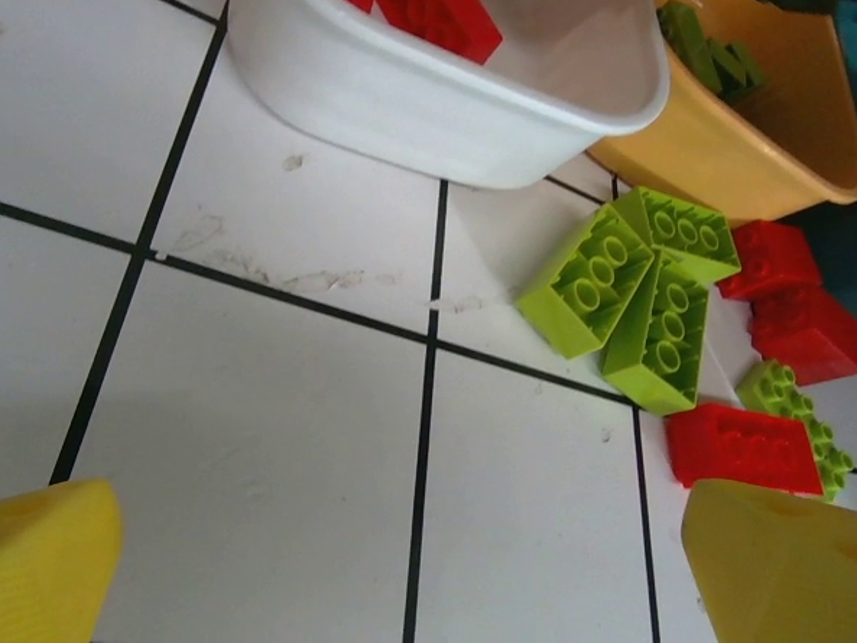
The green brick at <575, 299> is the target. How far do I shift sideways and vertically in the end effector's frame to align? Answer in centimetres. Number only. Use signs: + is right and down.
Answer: (+6.7, +2.3)
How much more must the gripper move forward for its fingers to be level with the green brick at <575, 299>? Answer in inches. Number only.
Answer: 4.9
